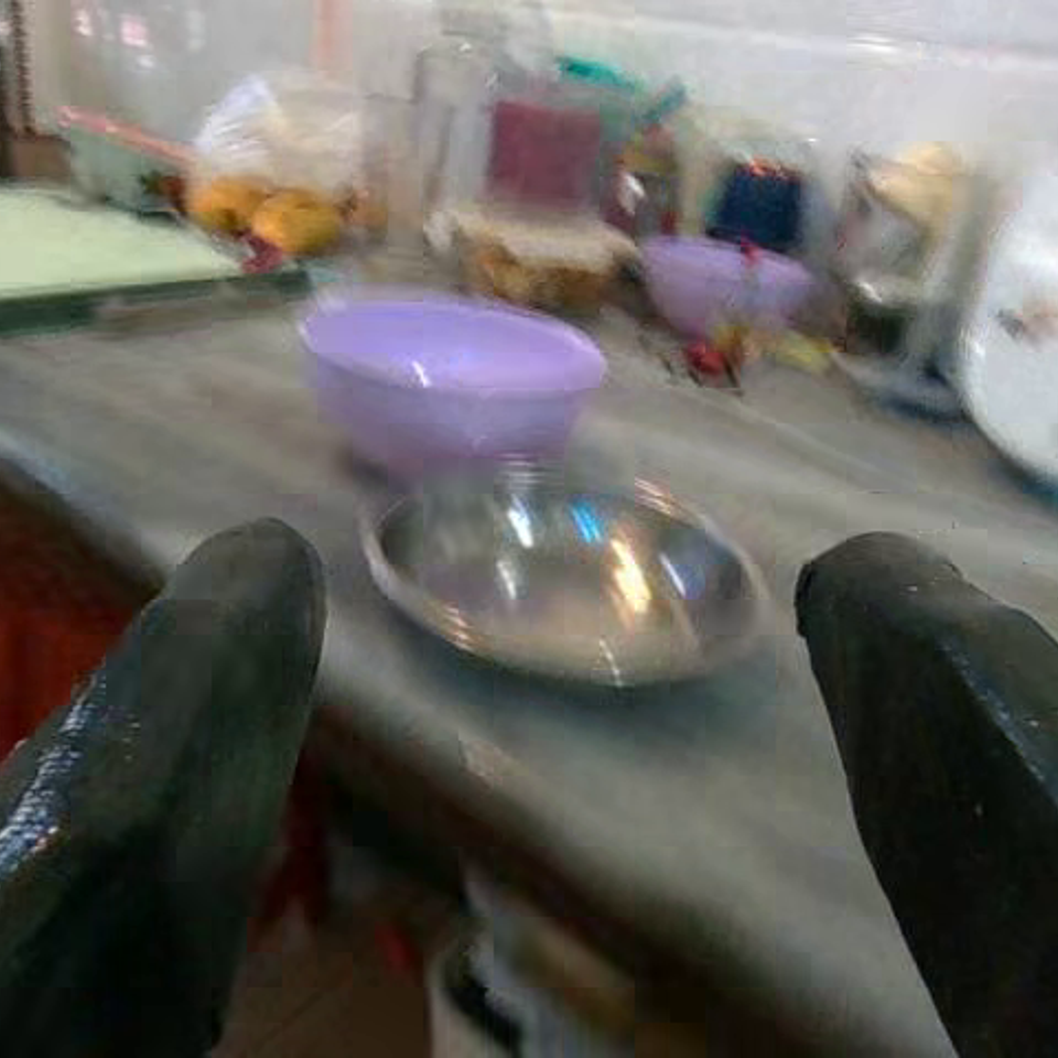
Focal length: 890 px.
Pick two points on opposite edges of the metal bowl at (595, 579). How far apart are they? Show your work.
Physical span ≈ 13.9 cm
Opposite edges: (364, 546), (761, 603)
Span in the image = √((761 − 364)² + (603 − 546)²) = 401 px
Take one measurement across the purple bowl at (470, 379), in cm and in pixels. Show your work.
Physical span ≈ 13.1 cm
Opposite edges: (317, 393), (604, 368)
Span in the image = √((604 − 317)² + (393 − 368)²) = 288 px
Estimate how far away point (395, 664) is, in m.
0.291
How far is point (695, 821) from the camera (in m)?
0.243
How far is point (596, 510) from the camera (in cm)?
37.3
